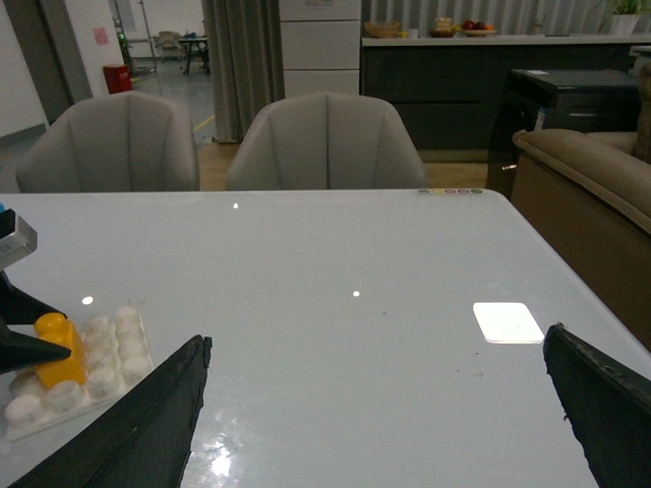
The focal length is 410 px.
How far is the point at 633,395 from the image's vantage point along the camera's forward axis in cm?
7.3

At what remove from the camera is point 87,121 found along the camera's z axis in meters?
1.036

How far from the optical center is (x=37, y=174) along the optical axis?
3.303 feet

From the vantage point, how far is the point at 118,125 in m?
1.032

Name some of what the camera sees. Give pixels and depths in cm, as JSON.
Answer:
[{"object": "block", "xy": [74, 363], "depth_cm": 39.3}]

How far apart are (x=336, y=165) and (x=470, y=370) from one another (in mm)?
680

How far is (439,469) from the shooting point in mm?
346

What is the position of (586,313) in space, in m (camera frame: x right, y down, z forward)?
(0.339, 0.084, 0.523)

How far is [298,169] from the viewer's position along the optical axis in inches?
39.72

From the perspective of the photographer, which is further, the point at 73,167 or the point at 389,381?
the point at 73,167

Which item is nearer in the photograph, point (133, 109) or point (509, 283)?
point (509, 283)

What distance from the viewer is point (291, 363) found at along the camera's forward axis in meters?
0.452

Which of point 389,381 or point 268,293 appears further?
point 268,293

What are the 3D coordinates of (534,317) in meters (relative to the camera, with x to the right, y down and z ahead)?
(0.268, 0.088, 0.517)

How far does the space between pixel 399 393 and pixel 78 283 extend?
488 mm

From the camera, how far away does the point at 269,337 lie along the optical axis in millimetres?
489

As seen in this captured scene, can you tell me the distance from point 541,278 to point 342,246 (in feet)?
1.009

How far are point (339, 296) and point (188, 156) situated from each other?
627 millimetres
